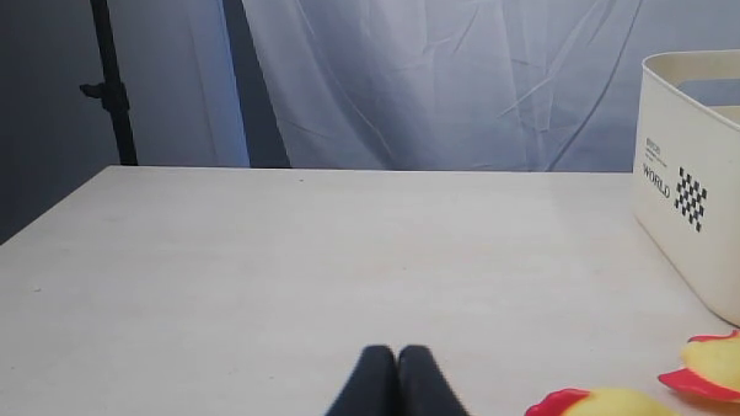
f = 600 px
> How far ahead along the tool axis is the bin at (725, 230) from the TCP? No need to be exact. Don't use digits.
Two hundred eighty-two millimetres.
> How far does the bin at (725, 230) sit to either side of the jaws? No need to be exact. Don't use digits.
Two hundred twenty-two millimetres right.
